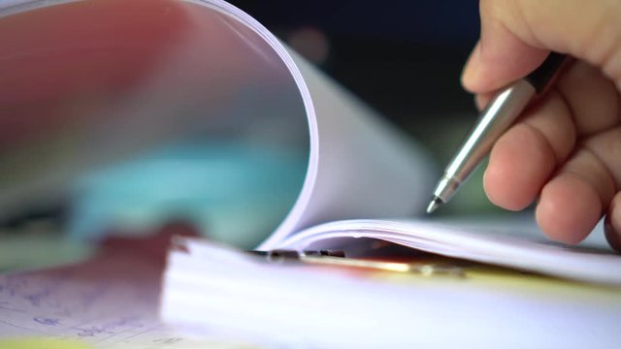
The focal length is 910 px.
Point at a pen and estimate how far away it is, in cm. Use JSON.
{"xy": [493, 126], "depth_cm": 22.4}
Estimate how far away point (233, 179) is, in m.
0.251
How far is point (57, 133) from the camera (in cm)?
23.8
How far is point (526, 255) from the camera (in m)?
0.185
